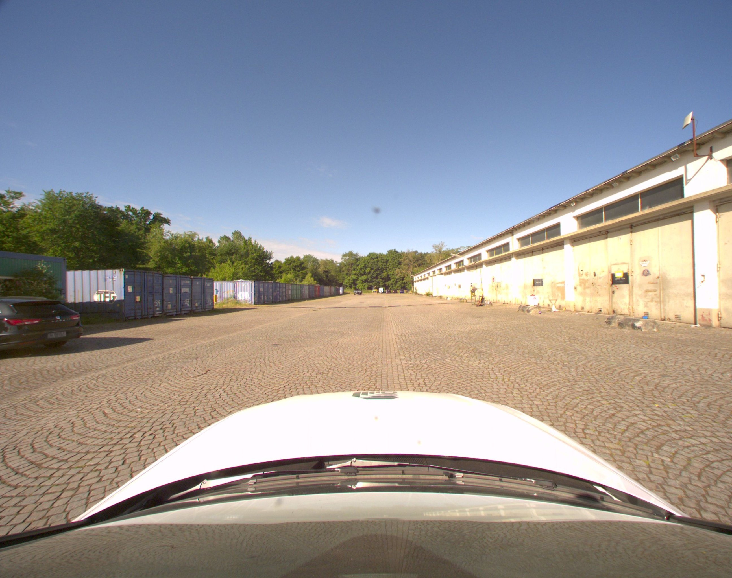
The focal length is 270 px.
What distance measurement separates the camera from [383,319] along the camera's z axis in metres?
14.9

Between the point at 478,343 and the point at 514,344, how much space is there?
85cm

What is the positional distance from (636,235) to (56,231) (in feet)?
160

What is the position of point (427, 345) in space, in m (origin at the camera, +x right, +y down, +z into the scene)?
(1.52, 1.55, 7.32)

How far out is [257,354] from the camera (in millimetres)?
6650

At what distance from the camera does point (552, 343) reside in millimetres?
6893

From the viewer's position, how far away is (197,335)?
10441 millimetres

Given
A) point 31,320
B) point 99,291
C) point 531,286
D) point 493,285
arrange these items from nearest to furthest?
point 31,320
point 99,291
point 531,286
point 493,285

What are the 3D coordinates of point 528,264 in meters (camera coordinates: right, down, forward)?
(10.65, -1.57, 18.56)

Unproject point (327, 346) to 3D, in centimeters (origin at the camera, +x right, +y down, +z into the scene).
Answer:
(-120, 160, 754)

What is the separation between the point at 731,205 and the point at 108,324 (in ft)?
79.2

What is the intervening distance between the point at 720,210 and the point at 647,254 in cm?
242

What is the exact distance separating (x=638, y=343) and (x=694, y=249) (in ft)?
15.9

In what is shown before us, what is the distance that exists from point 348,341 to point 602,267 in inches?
474

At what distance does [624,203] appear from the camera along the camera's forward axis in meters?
11.1

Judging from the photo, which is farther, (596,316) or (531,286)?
(531,286)

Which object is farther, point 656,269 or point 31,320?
point 656,269

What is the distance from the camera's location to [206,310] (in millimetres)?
20655

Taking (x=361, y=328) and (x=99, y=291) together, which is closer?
(x=361, y=328)

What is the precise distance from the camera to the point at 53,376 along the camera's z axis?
17.5 ft

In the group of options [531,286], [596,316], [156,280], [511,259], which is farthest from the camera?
[511,259]

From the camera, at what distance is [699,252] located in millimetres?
8397

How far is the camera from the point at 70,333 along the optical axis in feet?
23.8
